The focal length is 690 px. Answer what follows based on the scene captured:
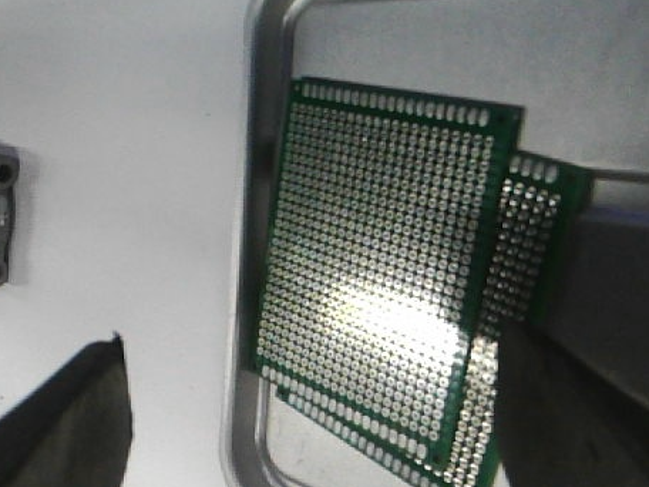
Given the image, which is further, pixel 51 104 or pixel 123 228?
pixel 51 104

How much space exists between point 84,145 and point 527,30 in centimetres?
16.8

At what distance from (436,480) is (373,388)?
25mm

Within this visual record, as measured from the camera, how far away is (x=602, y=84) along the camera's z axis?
0.450 feet

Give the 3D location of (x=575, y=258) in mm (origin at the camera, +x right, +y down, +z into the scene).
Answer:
(51, 3, 144)

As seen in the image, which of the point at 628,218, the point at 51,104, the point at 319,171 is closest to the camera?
the point at 628,218

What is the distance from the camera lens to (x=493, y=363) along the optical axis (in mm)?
157

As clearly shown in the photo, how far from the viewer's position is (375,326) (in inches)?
6.85

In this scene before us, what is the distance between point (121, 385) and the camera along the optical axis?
114mm

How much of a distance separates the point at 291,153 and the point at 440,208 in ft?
0.156

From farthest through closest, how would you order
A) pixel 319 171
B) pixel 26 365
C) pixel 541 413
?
pixel 26 365 > pixel 319 171 > pixel 541 413

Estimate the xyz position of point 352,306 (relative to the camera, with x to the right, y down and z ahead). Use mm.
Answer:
(7, 16, 178)

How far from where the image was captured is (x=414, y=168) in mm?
162

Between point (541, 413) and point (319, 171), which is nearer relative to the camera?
point (541, 413)

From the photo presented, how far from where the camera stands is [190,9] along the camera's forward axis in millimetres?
209

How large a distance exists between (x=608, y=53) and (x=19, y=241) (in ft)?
0.777

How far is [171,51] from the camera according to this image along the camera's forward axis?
217 mm

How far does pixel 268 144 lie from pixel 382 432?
81 millimetres

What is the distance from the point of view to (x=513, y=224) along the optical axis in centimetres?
15.1

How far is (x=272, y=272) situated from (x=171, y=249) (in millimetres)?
48

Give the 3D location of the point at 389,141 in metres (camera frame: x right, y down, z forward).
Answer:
(0.016, -0.024, 0.166)

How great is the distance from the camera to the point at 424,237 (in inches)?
6.40

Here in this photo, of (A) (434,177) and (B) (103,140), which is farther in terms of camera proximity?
(B) (103,140)
